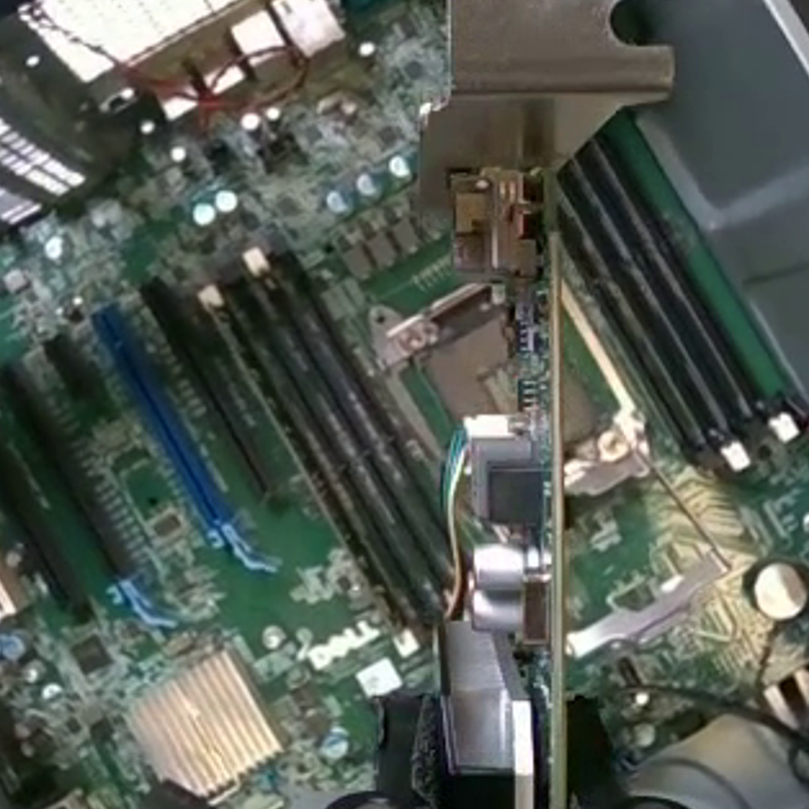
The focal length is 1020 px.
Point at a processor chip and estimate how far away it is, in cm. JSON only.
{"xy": [199, 725], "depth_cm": 36.5}
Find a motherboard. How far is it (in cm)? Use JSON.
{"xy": [155, 428], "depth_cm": 36.8}
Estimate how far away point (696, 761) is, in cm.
38.5
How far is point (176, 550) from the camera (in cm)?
37.4
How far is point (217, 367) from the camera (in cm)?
37.7
